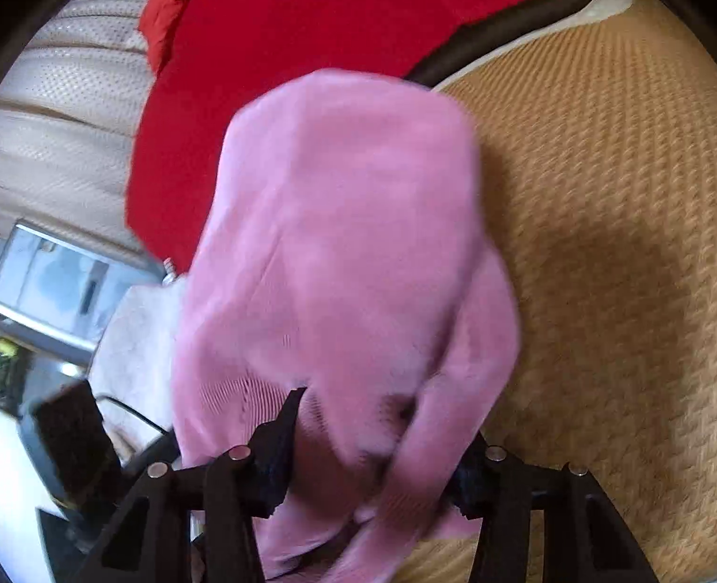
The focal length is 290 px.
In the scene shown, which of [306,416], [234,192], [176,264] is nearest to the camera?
[306,416]

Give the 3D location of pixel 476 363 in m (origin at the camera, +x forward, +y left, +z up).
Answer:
(0.089, -0.039, -0.023)

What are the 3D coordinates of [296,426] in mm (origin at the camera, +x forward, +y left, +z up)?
(93, 22, -47)

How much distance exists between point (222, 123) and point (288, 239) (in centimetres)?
55.8

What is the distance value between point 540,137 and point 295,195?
14.8 cm

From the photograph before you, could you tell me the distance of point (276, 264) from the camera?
133 mm

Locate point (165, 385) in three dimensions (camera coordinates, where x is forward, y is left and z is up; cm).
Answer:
(54.4, 45.5, -20.8)

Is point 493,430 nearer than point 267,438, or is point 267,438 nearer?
point 267,438

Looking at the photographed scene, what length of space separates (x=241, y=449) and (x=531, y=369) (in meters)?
0.112

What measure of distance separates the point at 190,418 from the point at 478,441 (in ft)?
0.418

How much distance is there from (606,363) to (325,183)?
141 millimetres

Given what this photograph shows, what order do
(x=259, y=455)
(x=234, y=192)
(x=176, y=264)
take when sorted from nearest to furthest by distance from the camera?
(x=259, y=455), (x=234, y=192), (x=176, y=264)

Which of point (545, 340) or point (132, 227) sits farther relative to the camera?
point (132, 227)

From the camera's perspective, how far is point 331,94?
135mm

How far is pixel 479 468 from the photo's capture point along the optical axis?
66mm

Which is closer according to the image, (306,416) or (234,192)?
(306,416)

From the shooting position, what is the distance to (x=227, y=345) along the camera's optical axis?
135 mm

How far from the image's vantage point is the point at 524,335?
0.109m

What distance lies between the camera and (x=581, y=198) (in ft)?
0.344

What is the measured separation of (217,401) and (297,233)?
3.40 inches

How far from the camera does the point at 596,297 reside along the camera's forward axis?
0.089 m

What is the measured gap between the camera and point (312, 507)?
8.5cm

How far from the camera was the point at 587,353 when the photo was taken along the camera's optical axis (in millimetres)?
85
